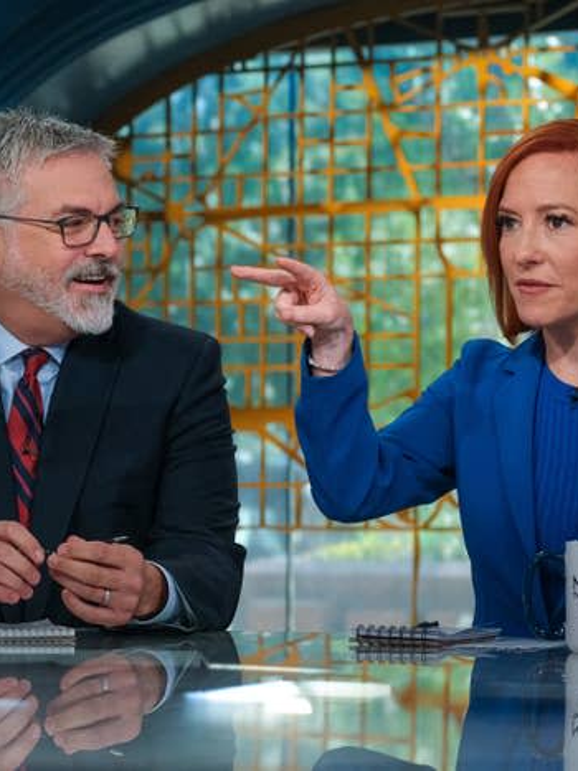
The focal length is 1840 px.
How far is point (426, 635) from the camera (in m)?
2.01
